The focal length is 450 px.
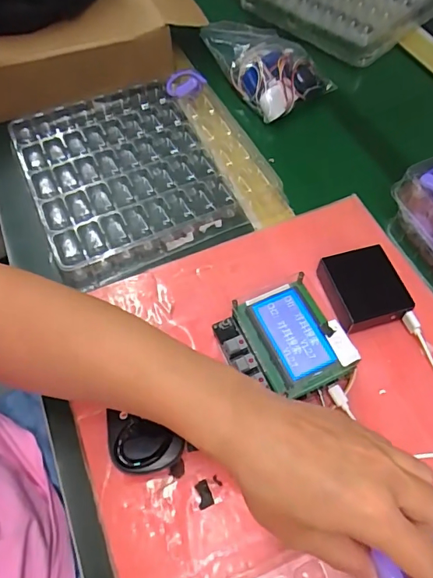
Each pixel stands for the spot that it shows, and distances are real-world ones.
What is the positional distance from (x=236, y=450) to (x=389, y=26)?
0.63m

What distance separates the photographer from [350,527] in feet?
0.80

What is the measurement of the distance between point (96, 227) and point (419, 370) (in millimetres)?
346

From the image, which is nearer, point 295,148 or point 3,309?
point 3,309

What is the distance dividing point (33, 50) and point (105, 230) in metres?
0.26

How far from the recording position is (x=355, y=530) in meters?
0.24

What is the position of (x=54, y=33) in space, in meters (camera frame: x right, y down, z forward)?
(-0.196, -0.309, 0.552)

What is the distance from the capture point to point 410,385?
392 millimetres

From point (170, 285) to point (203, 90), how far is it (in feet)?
0.93

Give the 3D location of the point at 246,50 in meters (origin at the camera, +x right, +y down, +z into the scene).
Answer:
(0.040, -0.318, 0.594)

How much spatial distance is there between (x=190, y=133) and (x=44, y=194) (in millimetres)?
190

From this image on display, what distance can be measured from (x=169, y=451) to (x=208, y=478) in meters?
0.04

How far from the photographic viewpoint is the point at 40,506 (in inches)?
18.56

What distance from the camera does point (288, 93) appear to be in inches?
22.69

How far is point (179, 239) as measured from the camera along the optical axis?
18.85 inches

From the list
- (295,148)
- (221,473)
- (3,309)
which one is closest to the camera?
(3,309)

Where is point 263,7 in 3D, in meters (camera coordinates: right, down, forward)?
(0.074, -0.440, 0.693)

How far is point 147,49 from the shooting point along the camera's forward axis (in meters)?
0.58

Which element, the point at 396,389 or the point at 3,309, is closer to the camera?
the point at 3,309

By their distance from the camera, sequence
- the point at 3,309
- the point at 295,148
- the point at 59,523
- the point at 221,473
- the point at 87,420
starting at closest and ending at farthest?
the point at 3,309 → the point at 221,473 → the point at 87,420 → the point at 59,523 → the point at 295,148

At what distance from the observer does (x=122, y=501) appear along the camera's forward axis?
0.36 metres

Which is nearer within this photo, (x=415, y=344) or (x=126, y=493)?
(x=126, y=493)

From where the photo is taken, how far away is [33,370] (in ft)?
1.03
